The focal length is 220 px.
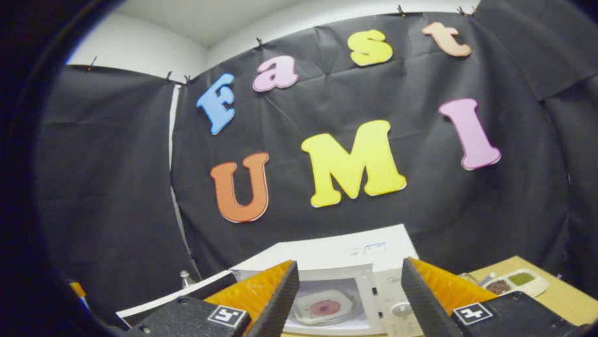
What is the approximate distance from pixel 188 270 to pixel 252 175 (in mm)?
660

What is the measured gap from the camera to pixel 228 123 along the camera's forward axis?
0.954m

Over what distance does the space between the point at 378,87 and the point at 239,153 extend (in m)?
0.653

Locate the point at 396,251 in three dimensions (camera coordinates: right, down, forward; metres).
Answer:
(0.179, 0.178, 0.338)

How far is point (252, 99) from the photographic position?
92.9cm

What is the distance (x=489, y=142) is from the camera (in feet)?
1.682

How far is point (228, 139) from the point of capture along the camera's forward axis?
3.085 feet

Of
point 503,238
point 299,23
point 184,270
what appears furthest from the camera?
point 299,23

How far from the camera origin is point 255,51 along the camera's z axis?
0.987 metres

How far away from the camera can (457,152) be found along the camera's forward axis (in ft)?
1.853

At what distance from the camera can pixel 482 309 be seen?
1.73 inches

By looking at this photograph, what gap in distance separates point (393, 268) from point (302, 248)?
1.035 feet

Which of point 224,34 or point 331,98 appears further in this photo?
point 224,34

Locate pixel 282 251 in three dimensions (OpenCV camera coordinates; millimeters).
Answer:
(-53, 257, 544)

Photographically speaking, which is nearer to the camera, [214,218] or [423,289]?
[423,289]

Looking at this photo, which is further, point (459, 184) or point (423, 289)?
point (459, 184)

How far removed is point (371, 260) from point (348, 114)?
0.610 meters

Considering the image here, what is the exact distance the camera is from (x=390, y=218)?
25.07 inches

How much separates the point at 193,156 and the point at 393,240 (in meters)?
0.992

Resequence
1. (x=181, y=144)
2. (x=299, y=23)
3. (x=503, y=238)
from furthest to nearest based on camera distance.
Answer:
(x=299, y=23) > (x=181, y=144) > (x=503, y=238)

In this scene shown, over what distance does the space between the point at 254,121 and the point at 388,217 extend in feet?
2.310

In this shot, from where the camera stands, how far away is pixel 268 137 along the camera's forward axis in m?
0.866

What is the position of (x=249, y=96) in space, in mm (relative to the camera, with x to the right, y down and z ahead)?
(-246, -382, 937)
